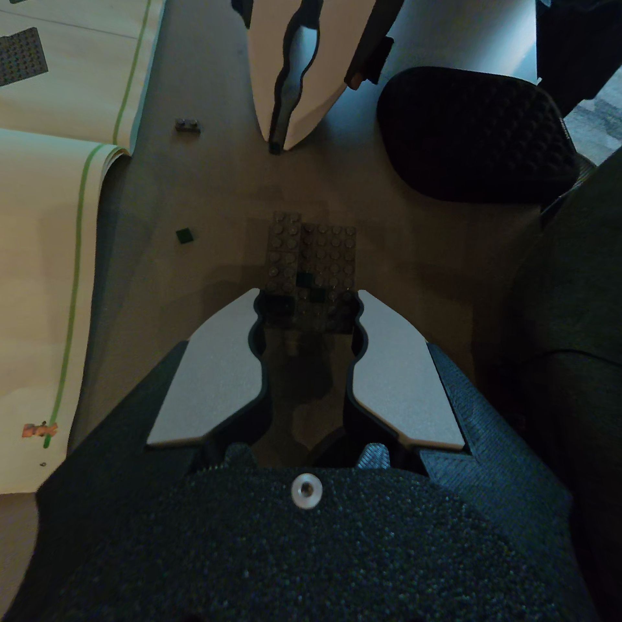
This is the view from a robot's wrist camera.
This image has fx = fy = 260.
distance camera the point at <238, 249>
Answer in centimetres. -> 17.0
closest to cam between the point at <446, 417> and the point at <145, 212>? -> point at <446, 417>
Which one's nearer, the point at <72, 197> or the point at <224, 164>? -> point at <72, 197>
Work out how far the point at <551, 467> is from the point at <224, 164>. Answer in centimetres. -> 27.2
